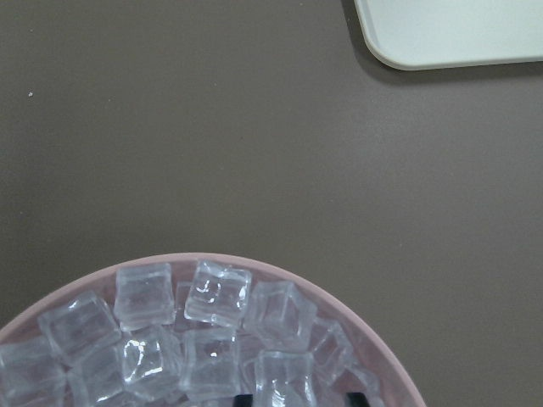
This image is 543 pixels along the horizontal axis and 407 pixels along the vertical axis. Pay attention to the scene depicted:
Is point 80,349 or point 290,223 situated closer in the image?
point 80,349

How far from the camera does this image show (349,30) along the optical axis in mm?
332

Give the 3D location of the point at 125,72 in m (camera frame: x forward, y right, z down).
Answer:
(0.303, -0.112, -0.103)

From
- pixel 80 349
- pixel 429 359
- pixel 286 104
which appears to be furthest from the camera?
pixel 286 104

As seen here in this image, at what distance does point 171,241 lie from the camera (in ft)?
0.87

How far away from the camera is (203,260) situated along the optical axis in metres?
0.17

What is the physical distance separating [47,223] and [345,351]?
0.21 metres

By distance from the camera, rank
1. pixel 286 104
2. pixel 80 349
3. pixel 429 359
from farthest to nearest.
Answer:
pixel 286 104 → pixel 429 359 → pixel 80 349

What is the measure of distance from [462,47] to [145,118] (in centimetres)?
26.6

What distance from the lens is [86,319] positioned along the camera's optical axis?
16.7 cm

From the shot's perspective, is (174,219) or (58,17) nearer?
(174,219)

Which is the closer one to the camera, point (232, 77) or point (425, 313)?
point (425, 313)

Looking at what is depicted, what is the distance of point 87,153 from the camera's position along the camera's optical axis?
0.28m

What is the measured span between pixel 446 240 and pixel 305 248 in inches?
3.98

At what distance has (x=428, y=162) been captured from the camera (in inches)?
11.68

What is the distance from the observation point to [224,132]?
11.53 inches

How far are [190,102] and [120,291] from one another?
17.4cm

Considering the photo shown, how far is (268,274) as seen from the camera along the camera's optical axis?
170mm

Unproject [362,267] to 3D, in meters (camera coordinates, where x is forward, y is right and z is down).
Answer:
(0.267, 0.061, 0.042)

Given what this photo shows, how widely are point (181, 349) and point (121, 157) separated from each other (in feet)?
0.53

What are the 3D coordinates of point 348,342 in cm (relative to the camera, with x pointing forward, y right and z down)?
(18.0, 3.5, 6.2)

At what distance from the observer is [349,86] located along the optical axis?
1.029 feet

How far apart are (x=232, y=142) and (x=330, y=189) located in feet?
0.26
